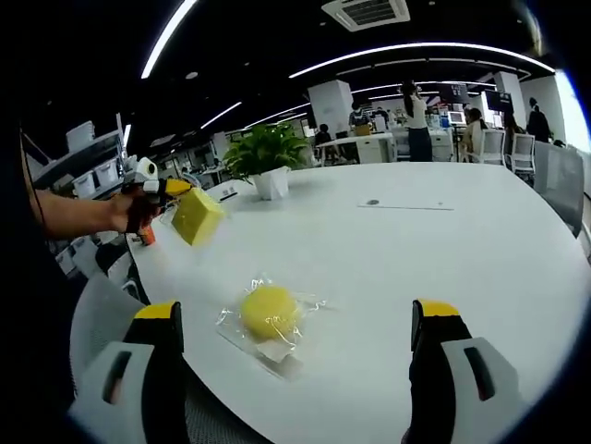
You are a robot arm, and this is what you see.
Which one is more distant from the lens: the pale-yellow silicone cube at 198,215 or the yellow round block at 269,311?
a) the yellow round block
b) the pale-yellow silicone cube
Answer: b)
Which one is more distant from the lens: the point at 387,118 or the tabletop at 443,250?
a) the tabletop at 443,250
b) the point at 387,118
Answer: b)
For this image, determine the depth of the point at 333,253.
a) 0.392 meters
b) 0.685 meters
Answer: a)
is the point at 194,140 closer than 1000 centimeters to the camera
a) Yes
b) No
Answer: a)
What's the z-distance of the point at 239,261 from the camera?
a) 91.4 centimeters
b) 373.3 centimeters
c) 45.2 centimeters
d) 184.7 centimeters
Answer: c)
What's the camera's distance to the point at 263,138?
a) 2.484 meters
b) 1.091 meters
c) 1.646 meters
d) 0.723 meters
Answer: d)
